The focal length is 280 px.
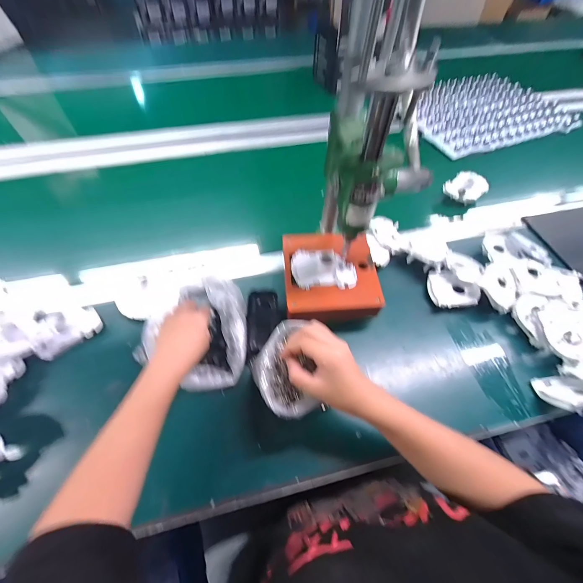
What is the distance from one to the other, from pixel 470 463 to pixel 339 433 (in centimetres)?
15.6

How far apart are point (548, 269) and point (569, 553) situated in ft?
1.426

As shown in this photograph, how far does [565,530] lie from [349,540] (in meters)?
0.187

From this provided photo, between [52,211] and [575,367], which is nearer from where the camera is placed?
[575,367]

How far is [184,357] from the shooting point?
368mm

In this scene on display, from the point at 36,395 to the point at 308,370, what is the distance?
40.9cm

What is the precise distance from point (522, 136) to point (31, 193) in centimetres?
196.7

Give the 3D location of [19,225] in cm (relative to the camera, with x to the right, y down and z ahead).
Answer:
(-131.1, -32.0, 136.1)

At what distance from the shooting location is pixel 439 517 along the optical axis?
24.6 cm

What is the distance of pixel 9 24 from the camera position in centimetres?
108.3

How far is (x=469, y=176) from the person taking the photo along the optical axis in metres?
0.634

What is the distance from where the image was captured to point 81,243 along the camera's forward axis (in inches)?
63.12

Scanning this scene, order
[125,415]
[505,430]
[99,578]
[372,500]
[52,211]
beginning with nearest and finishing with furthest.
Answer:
[99,578]
[125,415]
[372,500]
[505,430]
[52,211]

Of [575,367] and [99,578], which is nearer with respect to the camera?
[99,578]

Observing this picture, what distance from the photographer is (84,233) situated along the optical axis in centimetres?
160.0

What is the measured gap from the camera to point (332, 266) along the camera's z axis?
0.455 metres

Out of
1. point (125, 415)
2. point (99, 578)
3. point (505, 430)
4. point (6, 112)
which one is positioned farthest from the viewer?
point (6, 112)

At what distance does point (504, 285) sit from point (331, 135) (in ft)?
1.273

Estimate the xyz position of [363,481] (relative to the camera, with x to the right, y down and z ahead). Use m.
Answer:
(0.106, 0.280, 0.415)

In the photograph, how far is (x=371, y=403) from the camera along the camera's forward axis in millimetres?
313

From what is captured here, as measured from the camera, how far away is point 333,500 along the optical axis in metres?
0.394

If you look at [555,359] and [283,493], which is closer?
[283,493]

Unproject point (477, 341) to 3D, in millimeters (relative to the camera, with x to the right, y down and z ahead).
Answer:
(317, 85, 481)
